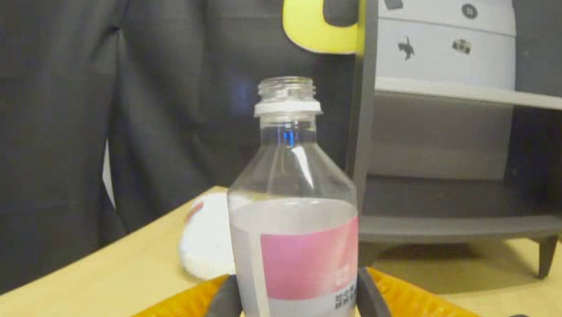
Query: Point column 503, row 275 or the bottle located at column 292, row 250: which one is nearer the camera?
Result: The bottle located at column 292, row 250 is in front.
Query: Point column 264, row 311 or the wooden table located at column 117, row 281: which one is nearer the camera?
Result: Point column 264, row 311 is in front.
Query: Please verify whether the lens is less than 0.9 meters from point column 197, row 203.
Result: Yes
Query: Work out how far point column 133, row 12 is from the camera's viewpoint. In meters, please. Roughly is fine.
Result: 0.90 meters, roughly.
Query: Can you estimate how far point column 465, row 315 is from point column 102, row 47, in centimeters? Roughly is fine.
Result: I get 111 centimeters.
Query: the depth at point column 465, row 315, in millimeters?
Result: 87 millimeters from the camera.
